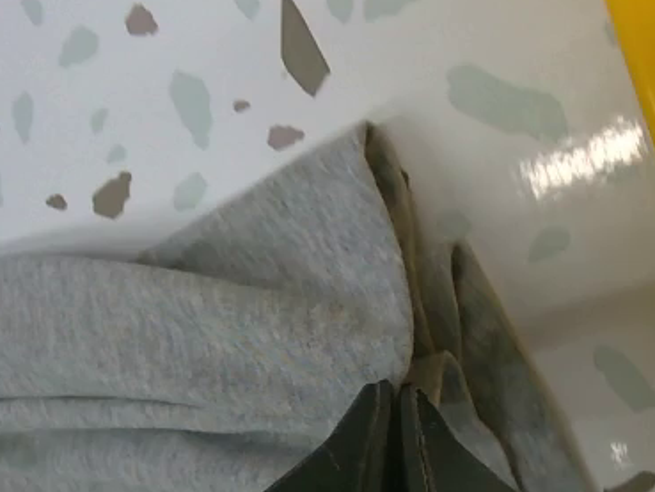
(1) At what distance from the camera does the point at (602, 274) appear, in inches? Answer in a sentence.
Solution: The camera is separated from the point at (602, 274) by 6.3 inches.
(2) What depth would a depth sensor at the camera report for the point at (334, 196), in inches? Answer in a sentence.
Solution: In camera coordinates, the point at (334, 196) has a depth of 7.2 inches.
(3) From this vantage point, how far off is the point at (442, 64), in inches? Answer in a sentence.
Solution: Measured from the camera, the point at (442, 64) is 6.8 inches away.
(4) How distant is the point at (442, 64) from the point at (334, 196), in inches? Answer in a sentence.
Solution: The Euclidean distance from the point at (334, 196) to the point at (442, 64) measures 1.7 inches.
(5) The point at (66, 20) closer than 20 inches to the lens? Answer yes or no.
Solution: yes
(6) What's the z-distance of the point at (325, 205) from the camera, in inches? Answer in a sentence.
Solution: Relative to the camera, the point at (325, 205) sits at a depth of 7.3 inches.
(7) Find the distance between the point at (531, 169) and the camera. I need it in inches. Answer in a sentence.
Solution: The point at (531, 169) has a depth from the camera of 6.5 inches.
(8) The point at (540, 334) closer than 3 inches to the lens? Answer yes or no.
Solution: no
